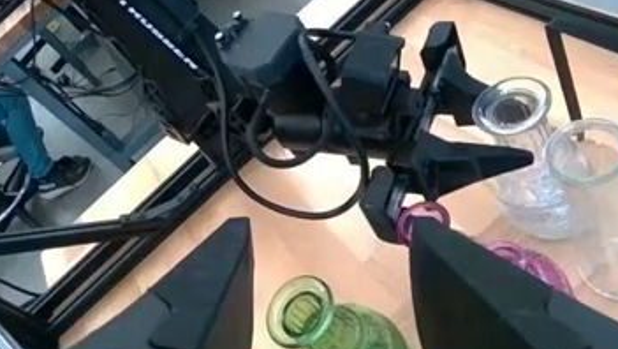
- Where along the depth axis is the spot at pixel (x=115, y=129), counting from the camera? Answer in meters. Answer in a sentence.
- The spot at pixel (x=115, y=129) has a depth from the camera of 2.316 meters.
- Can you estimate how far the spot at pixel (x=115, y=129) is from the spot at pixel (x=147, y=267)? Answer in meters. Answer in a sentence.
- The Euclidean distance from the spot at pixel (x=147, y=267) to the spot at pixel (x=115, y=129) measures 1.700 meters.
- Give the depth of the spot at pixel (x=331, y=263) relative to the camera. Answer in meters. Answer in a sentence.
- The spot at pixel (x=331, y=263) appears at a camera distance of 0.609 meters.
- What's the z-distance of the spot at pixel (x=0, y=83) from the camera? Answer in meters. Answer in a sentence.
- The camera depth at the spot at pixel (x=0, y=83) is 1.946 meters.
